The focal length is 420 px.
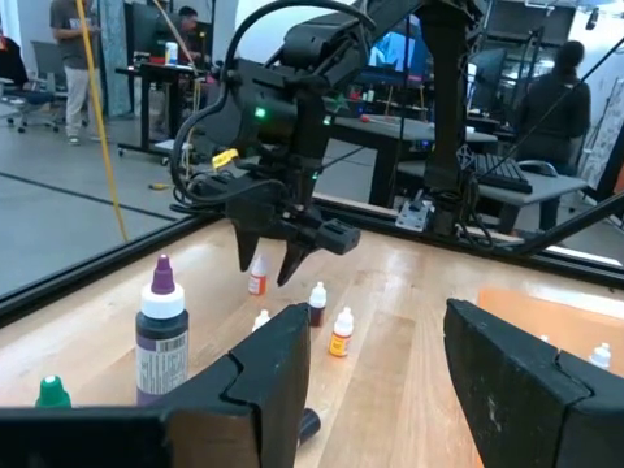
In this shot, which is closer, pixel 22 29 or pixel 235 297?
pixel 235 297

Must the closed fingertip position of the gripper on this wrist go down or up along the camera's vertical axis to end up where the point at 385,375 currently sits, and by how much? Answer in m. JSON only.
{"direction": "down", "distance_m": 0.110}

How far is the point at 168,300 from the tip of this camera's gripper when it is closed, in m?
0.208

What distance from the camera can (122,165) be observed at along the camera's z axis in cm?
434.7

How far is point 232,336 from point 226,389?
14.35 inches

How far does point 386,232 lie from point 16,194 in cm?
335.1

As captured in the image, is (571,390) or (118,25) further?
(118,25)

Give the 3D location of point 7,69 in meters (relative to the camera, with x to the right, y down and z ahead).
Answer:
(-3.358, -1.815, 4.820)

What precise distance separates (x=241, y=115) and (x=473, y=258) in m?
0.511

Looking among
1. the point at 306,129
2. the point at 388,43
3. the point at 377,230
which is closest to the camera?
the point at 306,129

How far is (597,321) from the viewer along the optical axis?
1.359 feet

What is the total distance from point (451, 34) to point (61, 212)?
308.9 cm

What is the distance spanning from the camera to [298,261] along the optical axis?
458mm

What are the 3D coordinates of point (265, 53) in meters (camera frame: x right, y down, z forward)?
(-0.062, -0.245, 0.579)

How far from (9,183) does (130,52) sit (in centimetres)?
171.3

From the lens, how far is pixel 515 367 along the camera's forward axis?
69 millimetres

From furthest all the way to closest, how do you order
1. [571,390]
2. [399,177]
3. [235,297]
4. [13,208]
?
[13,208] → [399,177] → [235,297] → [571,390]

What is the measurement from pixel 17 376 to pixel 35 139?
212.80 inches

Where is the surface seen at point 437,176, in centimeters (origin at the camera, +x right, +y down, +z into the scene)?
(21.3, -9.8, 70.3)

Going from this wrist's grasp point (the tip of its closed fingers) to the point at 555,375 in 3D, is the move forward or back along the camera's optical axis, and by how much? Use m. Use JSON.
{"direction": "back", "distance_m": 0.045}

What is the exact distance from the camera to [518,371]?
68mm

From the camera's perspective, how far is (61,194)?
3.317m

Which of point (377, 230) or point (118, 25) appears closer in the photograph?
point (377, 230)

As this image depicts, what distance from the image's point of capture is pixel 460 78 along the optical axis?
592mm

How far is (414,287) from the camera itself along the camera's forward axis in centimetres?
56.8

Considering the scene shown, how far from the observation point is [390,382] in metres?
0.374

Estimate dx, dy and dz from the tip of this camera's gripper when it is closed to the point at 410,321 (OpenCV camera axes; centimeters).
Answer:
(9.8, 8.2, 37.3)
